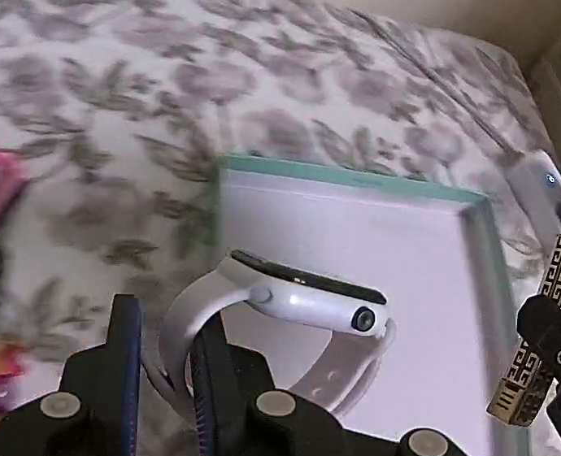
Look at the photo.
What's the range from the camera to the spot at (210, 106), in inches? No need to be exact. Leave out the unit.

16

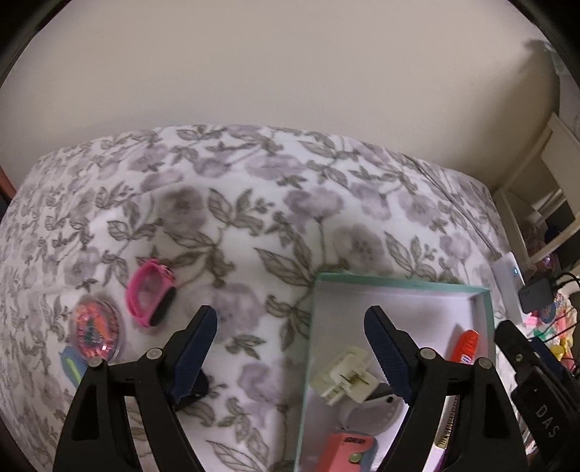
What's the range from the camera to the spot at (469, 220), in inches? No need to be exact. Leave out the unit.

11

